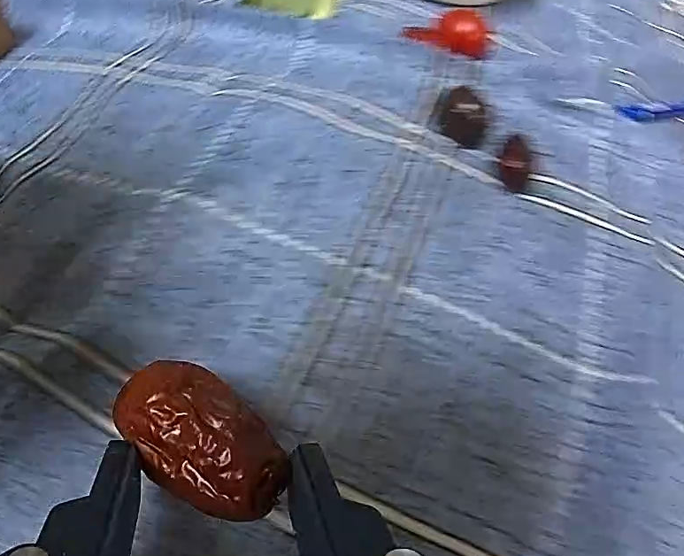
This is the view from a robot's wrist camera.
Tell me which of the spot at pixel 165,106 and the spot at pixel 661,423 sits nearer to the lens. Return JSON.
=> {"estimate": "spot at pixel 661,423"}
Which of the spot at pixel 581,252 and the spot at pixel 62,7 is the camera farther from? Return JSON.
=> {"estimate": "spot at pixel 62,7"}
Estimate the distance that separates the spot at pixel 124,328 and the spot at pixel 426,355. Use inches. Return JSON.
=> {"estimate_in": 3.7}
